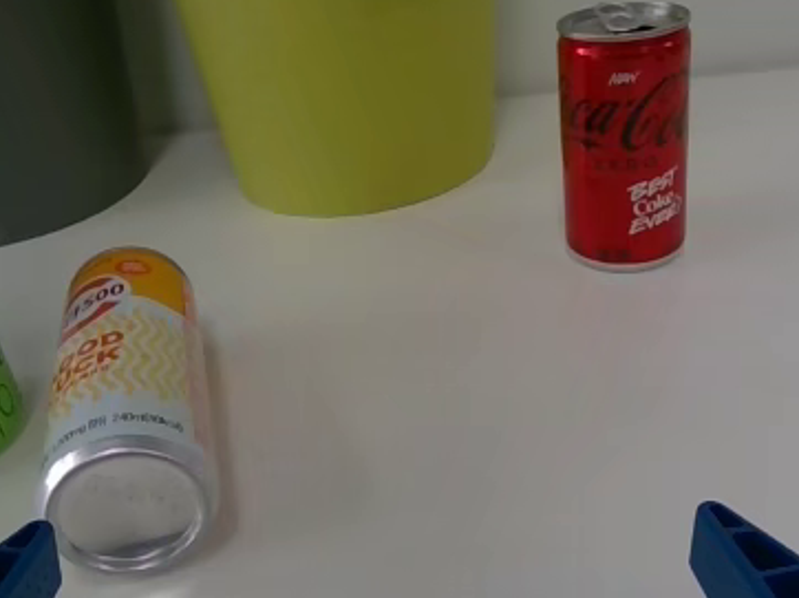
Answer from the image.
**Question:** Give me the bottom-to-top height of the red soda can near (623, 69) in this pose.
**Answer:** 105 mm

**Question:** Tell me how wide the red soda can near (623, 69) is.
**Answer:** 51 mm

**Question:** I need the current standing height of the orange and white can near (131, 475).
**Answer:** 53 mm

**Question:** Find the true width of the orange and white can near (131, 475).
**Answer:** 49 mm

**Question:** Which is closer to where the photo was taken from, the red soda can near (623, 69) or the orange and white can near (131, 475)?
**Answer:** the orange and white can

